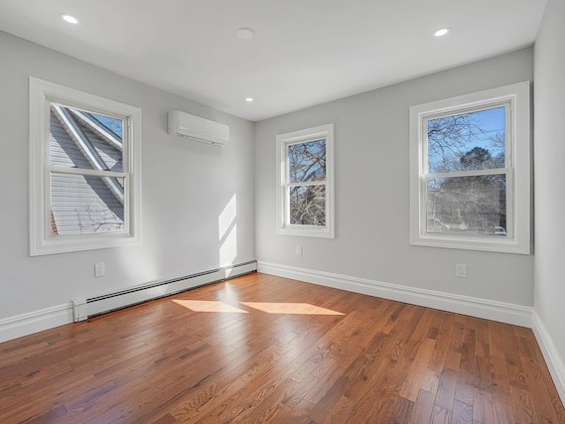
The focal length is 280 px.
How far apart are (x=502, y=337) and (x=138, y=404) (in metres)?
2.76

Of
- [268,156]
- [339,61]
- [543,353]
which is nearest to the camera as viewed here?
[543,353]

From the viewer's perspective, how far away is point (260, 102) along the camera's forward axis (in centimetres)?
382

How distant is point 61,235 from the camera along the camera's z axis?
258 cm

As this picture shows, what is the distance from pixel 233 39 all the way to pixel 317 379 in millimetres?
2659

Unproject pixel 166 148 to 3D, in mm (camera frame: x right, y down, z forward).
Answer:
(-1423, -775, 3381)

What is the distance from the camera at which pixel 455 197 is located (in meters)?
3.04

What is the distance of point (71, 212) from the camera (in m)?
2.67

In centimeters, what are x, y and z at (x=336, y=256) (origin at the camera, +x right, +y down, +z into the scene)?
(70, 60, 381)

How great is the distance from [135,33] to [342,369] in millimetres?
2995

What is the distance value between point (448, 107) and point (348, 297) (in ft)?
7.63

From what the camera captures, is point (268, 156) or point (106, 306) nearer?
point (106, 306)

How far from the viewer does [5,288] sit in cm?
219

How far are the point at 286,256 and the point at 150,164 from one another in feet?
7.53

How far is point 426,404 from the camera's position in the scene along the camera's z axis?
160 cm

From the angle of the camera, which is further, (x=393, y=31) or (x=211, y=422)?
(x=393, y=31)

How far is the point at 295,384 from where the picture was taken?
5.69ft

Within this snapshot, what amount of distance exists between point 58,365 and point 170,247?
5.52 feet

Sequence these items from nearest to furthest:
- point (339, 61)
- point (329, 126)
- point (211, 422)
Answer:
point (211, 422), point (339, 61), point (329, 126)

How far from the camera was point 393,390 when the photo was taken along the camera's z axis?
1.71 metres

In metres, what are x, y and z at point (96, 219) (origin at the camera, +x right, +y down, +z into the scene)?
(-1.94, 0.08, 2.86)

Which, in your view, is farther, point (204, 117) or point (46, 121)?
point (204, 117)

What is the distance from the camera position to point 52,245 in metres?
2.45
